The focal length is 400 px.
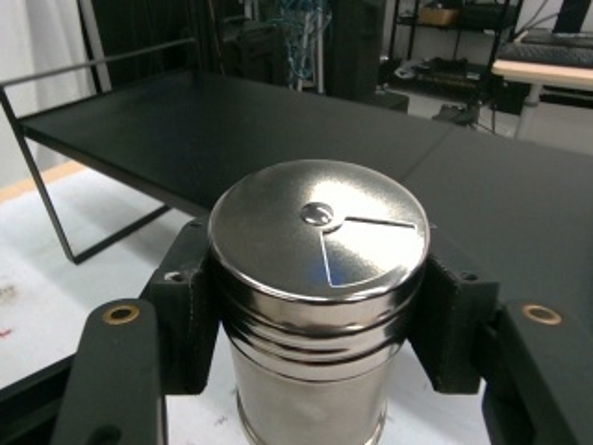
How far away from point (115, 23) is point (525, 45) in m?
1.635

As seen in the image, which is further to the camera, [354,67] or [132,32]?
[354,67]

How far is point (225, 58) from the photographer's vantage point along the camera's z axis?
184.7 centimetres

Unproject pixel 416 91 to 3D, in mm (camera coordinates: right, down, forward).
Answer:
(845, -931, 2924)

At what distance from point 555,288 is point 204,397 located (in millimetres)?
227

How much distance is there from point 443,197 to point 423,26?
324.6 cm

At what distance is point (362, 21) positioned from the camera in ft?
7.185

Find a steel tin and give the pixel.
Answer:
(319,297)

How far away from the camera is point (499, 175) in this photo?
10.17 inches

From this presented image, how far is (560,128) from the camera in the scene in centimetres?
149.4

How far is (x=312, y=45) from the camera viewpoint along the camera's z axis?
2285 millimetres

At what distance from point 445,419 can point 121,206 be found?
411mm

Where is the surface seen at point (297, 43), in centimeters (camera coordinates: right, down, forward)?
(0.2, -98.9, 222.4)

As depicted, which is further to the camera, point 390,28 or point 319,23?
point 390,28

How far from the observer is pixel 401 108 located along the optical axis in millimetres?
1799

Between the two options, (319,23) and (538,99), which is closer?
(538,99)

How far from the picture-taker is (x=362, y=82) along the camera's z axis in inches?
94.93

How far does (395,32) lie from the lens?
118.18 inches
